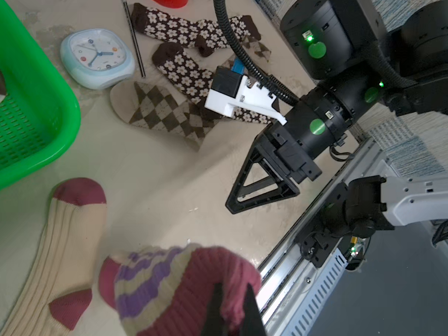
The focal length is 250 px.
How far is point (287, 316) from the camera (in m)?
0.420
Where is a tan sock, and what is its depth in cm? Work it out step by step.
Pixel: (56, 295)
Endpoints: (27, 279), (86, 306)
Span in pixels = √((86 − 27)² + (306 − 279)²) = 65 px
True span ≈ 8.0 cm
Depth = focal length × true span / span in pixels = 250 × 8.0 / 65 = 30.8 cm
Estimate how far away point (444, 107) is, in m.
0.211
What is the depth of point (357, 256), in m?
0.529
